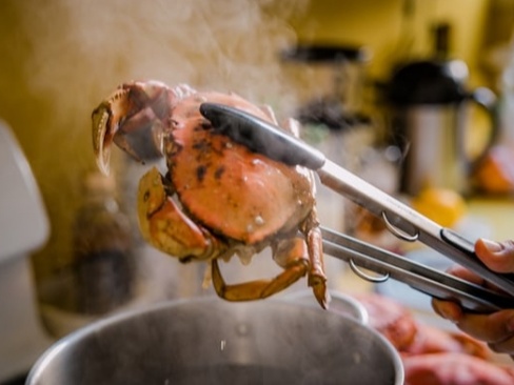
Can you tell whether the blurred kitchen appliance near (434, 120) is broader than 9cm? (yes/no)
Answer: Yes
What is the real-world size of the blurred kitchen appliance near (434, 120) at its longest? Use a full sentence.
Answer: A ruler laid along the blurred kitchen appliance near (434, 120) would read about 25.6cm.
Can you tell me which is farther away, the orange crab shell or the blurred kitchen appliance near (434, 120)? Use a full sentence.
Answer: Comparing how far the orange crab shell and the blurred kitchen appliance near (434, 120) are from the camera, the farther is the blurred kitchen appliance.
